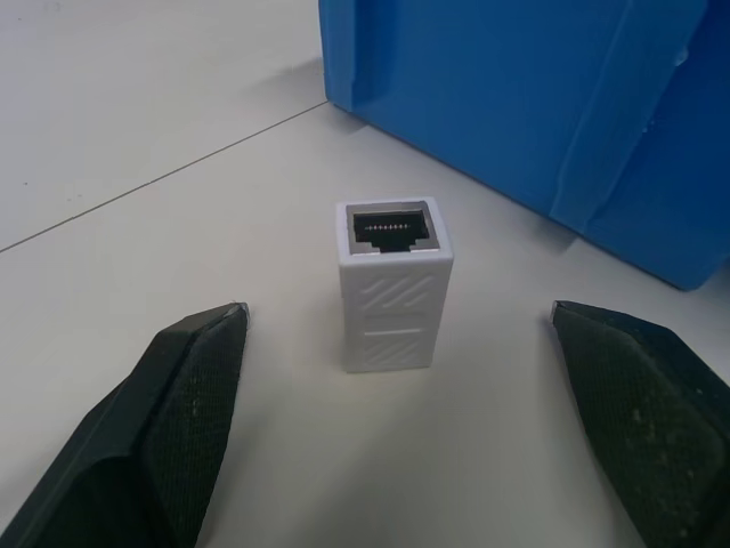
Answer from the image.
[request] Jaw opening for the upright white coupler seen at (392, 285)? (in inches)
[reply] Probably around 0.8 in.
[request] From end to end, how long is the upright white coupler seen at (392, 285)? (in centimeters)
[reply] I make the upright white coupler seen at (392, 285) about 3.7 cm.
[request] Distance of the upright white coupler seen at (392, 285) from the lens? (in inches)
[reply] Close to 3.2 in.
